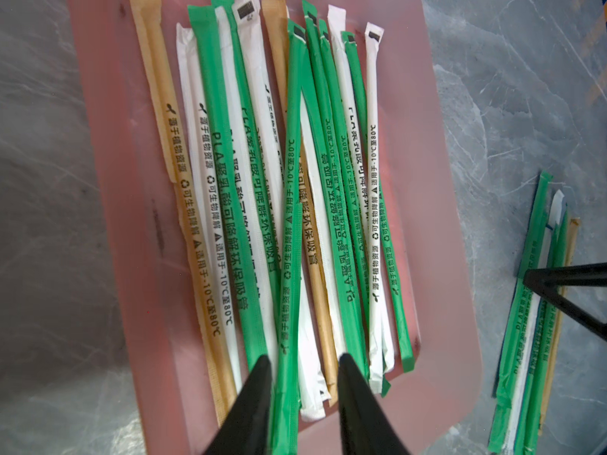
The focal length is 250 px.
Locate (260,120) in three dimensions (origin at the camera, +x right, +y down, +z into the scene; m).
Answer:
(-0.024, -0.058, 0.146)

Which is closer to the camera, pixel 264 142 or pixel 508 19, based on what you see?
pixel 264 142

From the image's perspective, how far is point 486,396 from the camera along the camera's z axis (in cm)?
23.0

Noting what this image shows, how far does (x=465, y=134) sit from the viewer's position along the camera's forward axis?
239 mm

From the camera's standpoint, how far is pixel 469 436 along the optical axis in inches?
8.59

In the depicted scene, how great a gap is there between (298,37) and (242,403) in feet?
0.59

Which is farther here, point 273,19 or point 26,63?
point 273,19

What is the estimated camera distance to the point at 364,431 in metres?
0.07

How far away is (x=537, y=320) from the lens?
0.27 m

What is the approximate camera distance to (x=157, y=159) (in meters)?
0.13

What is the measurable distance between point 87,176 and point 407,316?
214 mm

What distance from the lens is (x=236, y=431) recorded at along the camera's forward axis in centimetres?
6.1

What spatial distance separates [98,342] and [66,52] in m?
0.13

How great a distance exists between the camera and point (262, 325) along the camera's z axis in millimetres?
141

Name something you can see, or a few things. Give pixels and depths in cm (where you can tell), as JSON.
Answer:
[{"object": "storage box", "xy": [115, 198]}, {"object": "green straw", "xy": [292, 236], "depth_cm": 14.4}, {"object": "loose straws", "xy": [528, 316], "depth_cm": 26.0}]

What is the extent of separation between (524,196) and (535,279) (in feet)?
0.29

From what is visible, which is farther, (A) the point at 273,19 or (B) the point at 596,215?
(B) the point at 596,215

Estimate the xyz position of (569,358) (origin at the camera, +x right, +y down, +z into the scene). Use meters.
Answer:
(0.312, 0.143, 0.295)
